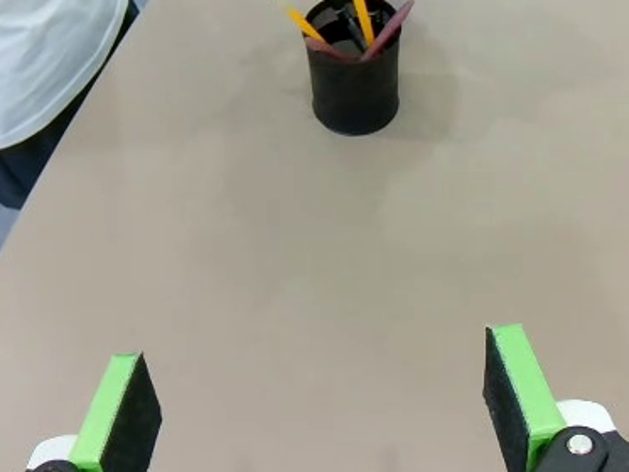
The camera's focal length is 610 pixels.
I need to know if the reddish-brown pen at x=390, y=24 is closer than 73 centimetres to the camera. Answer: yes
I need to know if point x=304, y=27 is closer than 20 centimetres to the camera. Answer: no
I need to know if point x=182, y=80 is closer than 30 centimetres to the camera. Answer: no
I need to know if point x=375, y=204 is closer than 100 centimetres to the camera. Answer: yes
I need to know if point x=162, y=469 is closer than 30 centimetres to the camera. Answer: no
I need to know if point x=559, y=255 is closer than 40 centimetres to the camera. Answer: no
